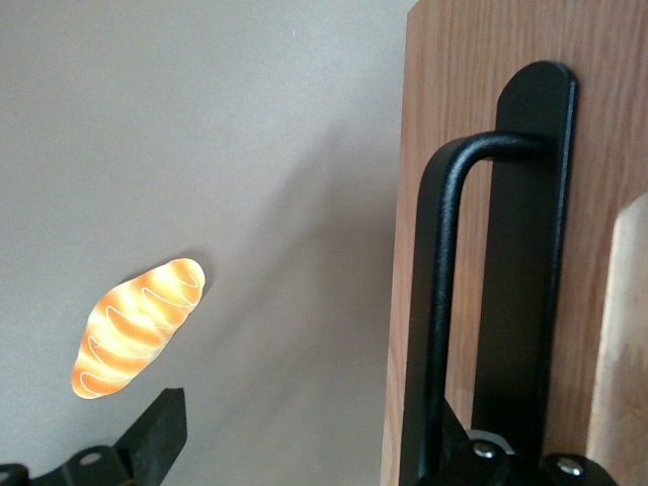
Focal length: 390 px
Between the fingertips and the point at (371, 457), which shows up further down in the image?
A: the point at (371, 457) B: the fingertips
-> A
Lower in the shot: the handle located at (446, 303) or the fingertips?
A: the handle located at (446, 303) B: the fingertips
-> B
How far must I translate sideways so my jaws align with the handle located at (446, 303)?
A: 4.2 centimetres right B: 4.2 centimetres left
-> A
